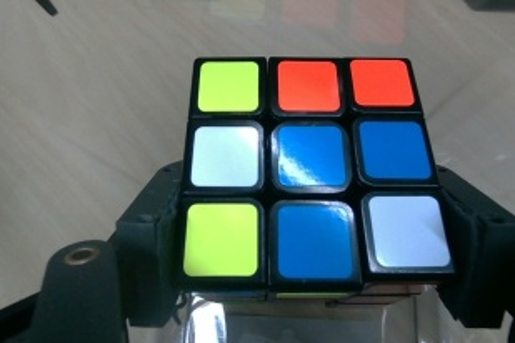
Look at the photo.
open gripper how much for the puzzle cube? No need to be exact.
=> Approximately 6 cm.
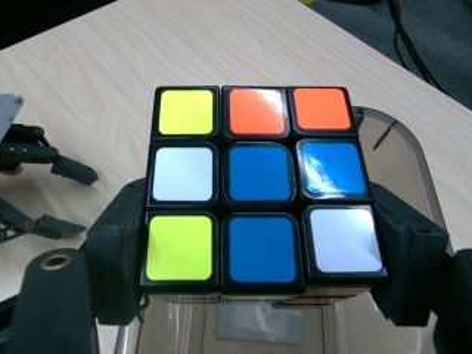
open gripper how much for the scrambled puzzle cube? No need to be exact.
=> Approximately 6 cm.
